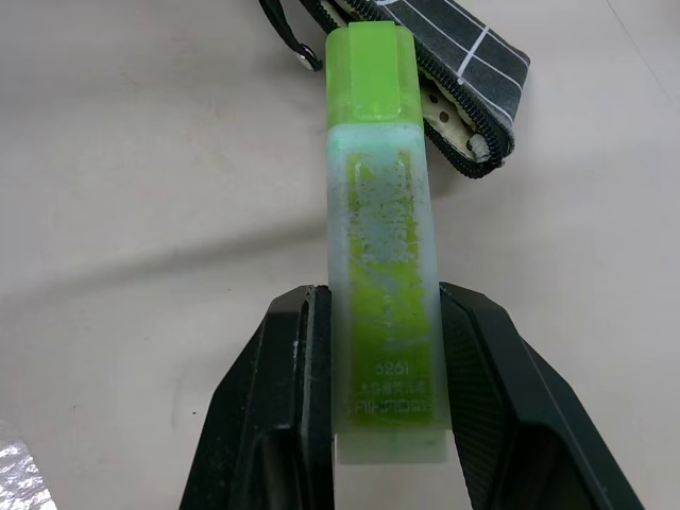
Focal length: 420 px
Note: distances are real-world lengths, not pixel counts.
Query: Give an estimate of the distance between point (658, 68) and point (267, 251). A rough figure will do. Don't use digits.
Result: twenty-seven centimetres
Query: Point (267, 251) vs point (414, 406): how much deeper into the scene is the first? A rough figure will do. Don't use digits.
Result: eight centimetres
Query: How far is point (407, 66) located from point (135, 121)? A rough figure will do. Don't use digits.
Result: eleven centimetres
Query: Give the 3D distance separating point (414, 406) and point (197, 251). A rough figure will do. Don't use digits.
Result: ten centimetres
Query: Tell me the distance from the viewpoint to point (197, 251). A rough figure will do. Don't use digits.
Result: fifteen centimetres
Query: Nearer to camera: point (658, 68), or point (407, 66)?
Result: point (407, 66)
